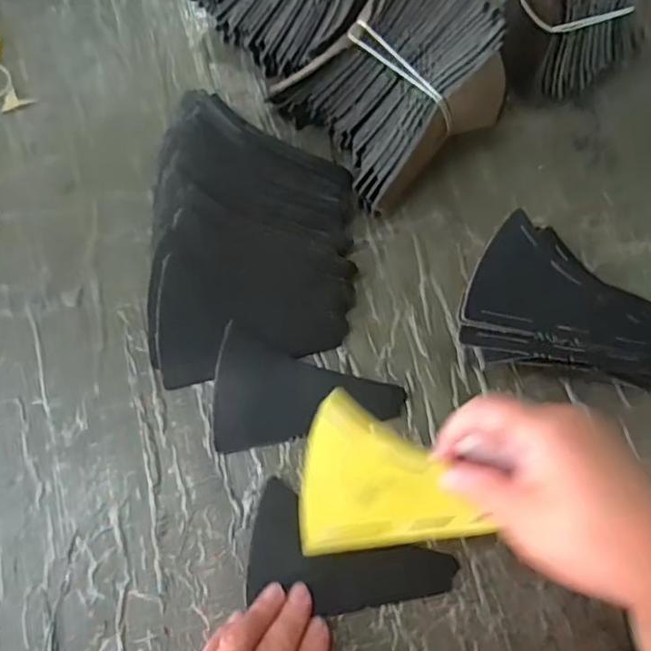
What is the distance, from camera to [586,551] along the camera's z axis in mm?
264

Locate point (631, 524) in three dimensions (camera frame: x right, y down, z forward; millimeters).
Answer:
(132, 87, 258)

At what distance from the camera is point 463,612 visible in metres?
0.348

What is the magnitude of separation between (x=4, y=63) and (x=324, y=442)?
1.318ft

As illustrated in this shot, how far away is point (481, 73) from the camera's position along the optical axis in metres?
0.405

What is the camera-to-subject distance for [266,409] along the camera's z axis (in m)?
0.391

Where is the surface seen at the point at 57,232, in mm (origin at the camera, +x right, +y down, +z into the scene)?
(-192, -64, 434)

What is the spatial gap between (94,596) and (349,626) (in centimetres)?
15.0

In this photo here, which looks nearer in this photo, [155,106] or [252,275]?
[252,275]

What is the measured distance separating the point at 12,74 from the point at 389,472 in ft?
1.382

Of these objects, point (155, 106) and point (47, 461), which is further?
point (155, 106)

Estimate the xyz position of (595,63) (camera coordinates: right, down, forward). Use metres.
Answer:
(0.206, -0.199, 0.478)

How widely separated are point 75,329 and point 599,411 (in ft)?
1.167

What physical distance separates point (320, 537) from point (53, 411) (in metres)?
0.193

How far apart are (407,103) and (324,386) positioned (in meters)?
0.203

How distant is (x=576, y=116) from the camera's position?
19.41 inches

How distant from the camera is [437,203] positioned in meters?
0.458

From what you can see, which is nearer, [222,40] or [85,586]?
[85,586]

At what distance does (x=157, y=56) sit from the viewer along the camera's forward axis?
0.494 m

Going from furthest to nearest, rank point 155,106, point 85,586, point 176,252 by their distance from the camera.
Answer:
point 155,106
point 176,252
point 85,586

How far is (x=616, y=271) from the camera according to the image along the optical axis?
43.8cm

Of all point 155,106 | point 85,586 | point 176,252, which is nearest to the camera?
point 85,586

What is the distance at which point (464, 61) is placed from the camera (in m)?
0.408
